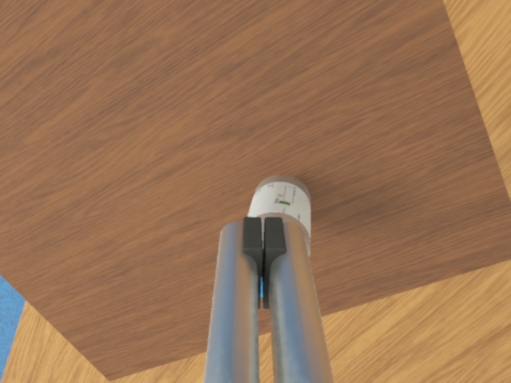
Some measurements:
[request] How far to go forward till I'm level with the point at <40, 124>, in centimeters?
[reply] approx. 21.4 cm
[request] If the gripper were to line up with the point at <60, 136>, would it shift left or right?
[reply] left
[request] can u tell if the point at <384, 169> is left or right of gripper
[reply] right
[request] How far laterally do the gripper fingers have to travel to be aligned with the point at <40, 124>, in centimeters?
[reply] 19.3 cm left
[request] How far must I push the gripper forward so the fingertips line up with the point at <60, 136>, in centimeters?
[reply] approx. 21.1 cm
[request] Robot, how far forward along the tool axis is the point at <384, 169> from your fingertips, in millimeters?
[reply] approx. 167 mm
